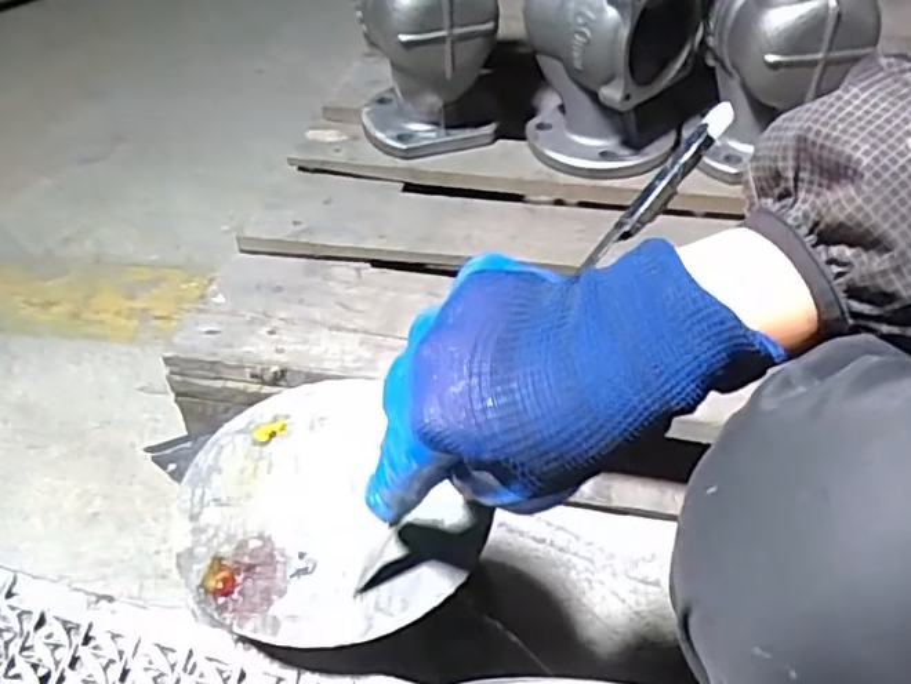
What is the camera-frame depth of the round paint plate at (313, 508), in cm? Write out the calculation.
Edge pixels: (177, 514), (493, 514)
True size across the line of sight ≈ 16.4 cm
Apparent size = 493 - 177 = 316 px
Focal length ≈ 780 px
Distance from the camera = focal length * true size / apparent size = 780 * 16.4 / 316 = 40.5 cm
